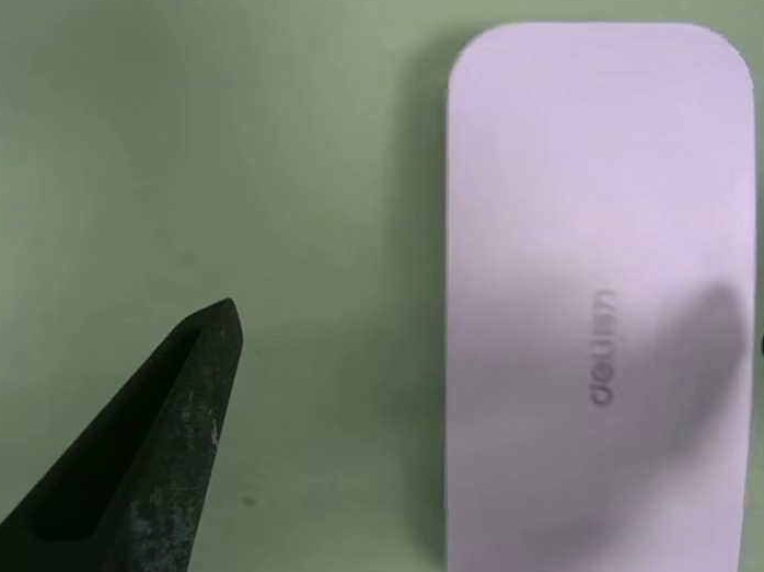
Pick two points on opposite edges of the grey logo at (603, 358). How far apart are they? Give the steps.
Physical span ≈ 2.3 cm
Edges: (603, 290), (603, 407)
Span in the image = 407 − 290 = 117 px
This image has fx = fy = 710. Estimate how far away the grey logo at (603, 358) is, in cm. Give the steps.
Distance = focal length × physical span / span in the image = 710 × 2.3 / 117 = 14.0 cm
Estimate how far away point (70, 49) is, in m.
0.166
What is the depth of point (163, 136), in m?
0.167
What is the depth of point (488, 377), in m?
0.140
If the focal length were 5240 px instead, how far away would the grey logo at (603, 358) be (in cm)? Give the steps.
Distance = focal length × physical span / span in the image = 5240 × 2.3 / 117 = 103.0 cm
